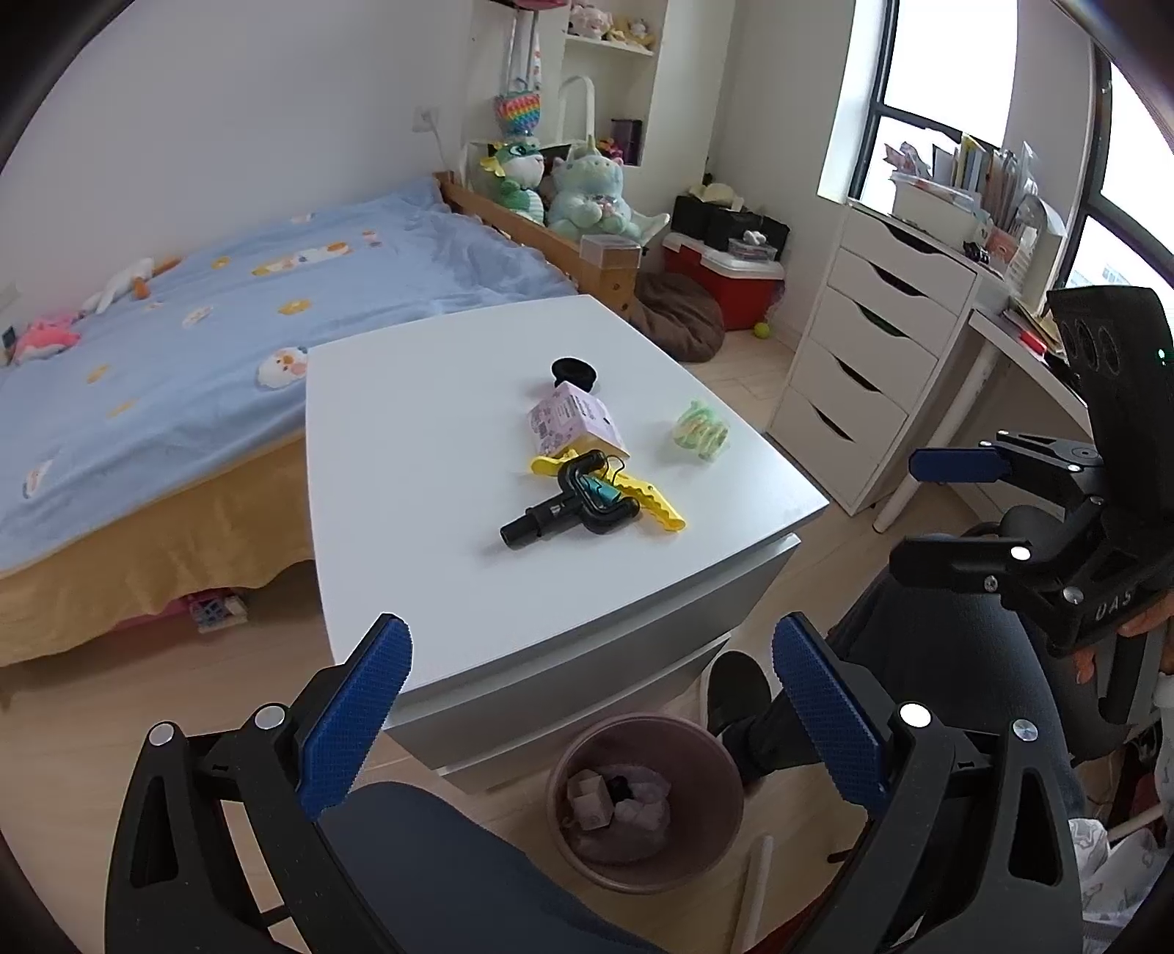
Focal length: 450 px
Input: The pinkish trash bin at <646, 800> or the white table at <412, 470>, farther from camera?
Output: the pinkish trash bin
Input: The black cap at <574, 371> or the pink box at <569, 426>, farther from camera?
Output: the black cap
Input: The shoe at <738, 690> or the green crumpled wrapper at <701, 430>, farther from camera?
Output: the shoe
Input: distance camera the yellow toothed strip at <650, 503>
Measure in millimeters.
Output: 283 millimeters
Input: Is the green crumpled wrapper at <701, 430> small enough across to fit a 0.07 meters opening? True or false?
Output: true
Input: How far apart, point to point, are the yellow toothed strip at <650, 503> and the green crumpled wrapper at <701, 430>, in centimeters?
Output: 8.0 centimeters
